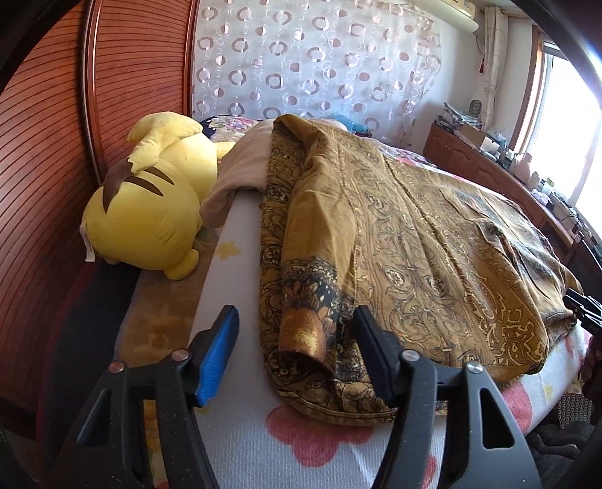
Estimate depth: the mustard paisley-printed garment located at (414, 241). Reply in plain English.
18.5 cm, roughly.
Depth of the point at (400, 118) minus depth of the yellow plush toy located at (151, 203)? Reply in plain English.
Something like 139.6 cm.
How far from the camera would you say the bed located at (301, 433) is? Reply in plain English.
The bed located at (301, 433) sits about 8.7 cm away.
If I'm looking through this camera, how far away is the point at (185, 119)? Reply in plain English.
38.2 cm, roughly.
